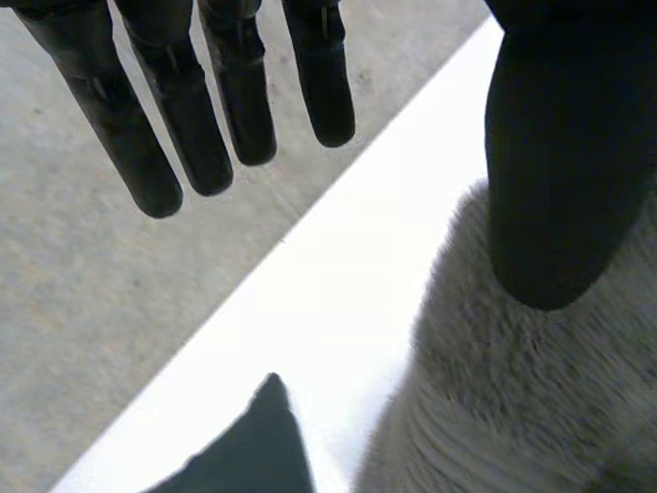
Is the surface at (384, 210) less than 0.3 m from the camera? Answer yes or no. no
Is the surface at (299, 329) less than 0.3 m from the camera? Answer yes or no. no
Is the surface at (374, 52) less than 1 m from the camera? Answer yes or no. yes
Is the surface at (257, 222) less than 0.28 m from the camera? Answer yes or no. no
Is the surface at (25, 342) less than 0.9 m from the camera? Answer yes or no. yes
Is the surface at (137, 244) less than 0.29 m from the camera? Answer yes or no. no
